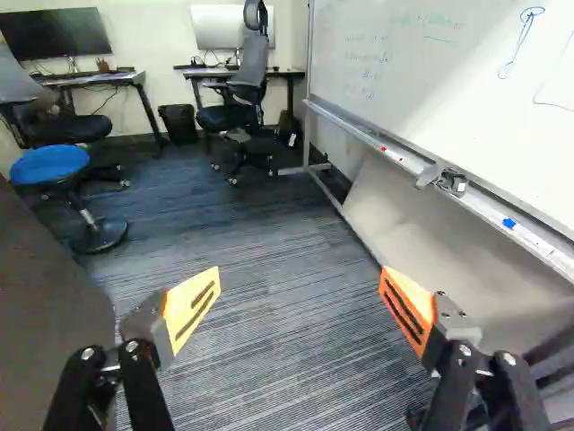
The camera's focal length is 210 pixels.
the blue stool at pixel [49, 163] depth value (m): 1.0
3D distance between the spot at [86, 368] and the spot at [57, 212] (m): 2.3
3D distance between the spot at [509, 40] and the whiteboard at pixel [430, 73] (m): 0.2
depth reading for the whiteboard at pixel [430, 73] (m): 0.7
